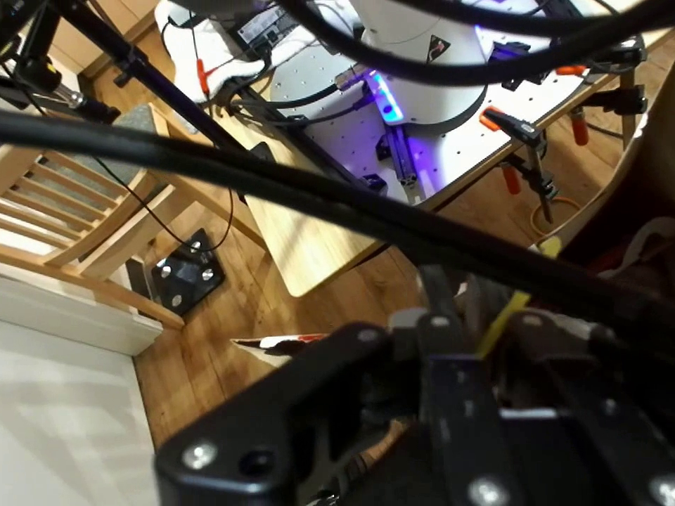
The camera's distance to point (332, 146) comes out to 0.81 meters.
The 3D distance between point (421, 37) and point (565, 170) comes to 1.04 meters.
Between point (421, 37) and point (285, 301), the one more in the foreground is point (421, 37).
In this image, the depth of point (495, 190) is roughly 1.55 meters.
In this image, the depth of point (288, 476) is roughly 0.09 meters.
The vector from point (285, 301) to point (332, 146) has a length of 1.02 meters.
Of point (375, 169) and point (565, 170), the shallower in depth is point (375, 169).
